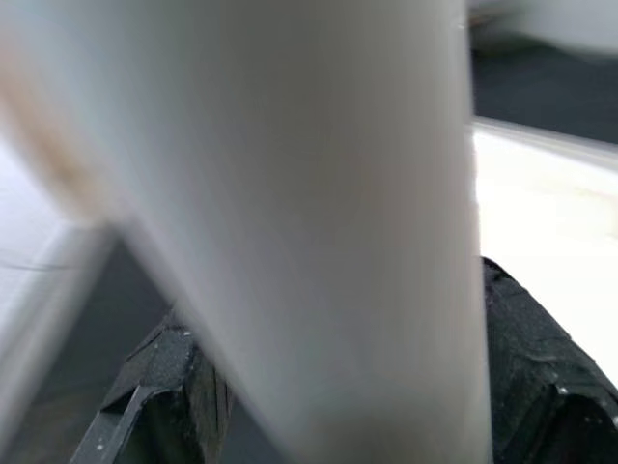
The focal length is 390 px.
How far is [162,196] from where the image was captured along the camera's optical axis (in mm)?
60

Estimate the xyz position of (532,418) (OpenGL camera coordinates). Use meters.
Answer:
(0.035, -0.030, -0.061)

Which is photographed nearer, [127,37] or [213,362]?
[127,37]

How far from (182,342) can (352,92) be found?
49 mm

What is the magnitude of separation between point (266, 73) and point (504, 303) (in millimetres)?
58

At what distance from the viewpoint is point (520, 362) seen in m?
0.06

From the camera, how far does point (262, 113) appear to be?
4.8 centimetres

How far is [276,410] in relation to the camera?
0.06 meters

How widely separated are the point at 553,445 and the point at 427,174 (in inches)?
1.80

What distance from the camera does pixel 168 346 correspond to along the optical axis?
0.216 ft

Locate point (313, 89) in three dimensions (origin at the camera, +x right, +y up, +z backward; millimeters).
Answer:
(0, 17, -48)

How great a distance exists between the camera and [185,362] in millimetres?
64

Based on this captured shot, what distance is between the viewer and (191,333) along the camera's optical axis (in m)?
0.07

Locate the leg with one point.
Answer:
[319,243]

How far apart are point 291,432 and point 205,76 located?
55mm

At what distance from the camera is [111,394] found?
0.06 metres
